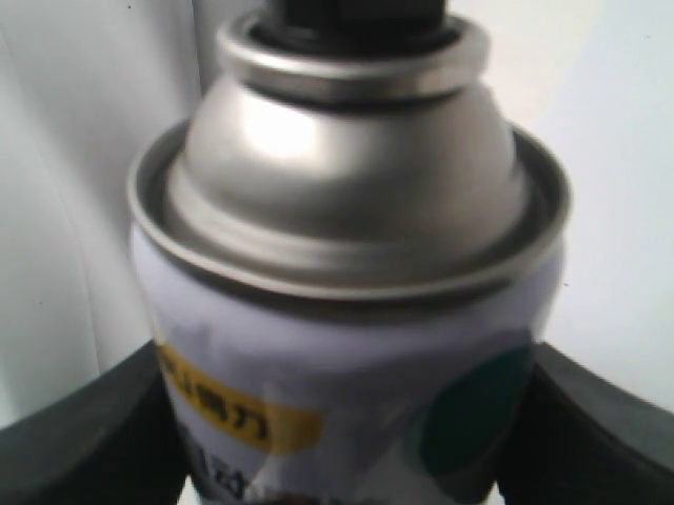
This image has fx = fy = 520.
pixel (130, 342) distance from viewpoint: 847 mm
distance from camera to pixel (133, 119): 688 mm
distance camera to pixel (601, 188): 193 mm
